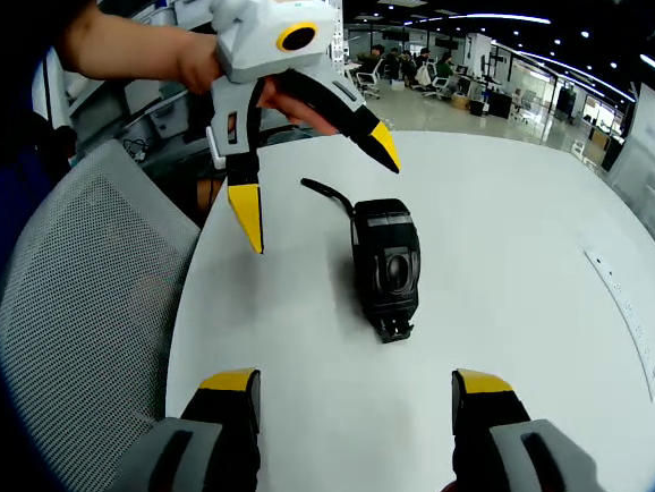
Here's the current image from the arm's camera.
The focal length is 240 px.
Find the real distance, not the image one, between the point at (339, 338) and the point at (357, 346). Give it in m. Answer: 0.017 m.
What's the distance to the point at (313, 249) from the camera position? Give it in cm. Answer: 26.6 cm.
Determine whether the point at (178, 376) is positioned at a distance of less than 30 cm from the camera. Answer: Yes.
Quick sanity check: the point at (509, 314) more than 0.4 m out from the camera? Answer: No.
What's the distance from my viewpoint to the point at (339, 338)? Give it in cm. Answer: 19.1 cm.
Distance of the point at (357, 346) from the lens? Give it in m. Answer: 0.184 m.
